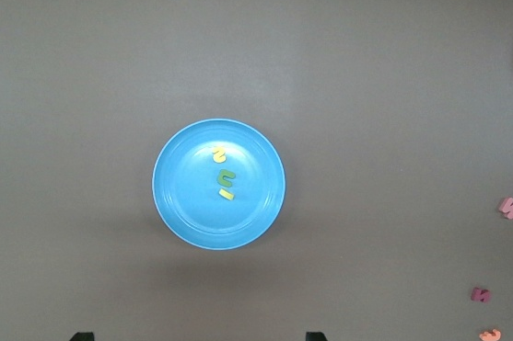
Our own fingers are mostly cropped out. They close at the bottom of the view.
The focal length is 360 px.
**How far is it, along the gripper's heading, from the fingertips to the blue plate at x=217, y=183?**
Looks like 38.9 centimeters.

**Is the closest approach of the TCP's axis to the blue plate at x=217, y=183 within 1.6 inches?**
Nope.

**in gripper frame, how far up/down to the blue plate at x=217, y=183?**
The gripper should go 6.2 centimeters up.

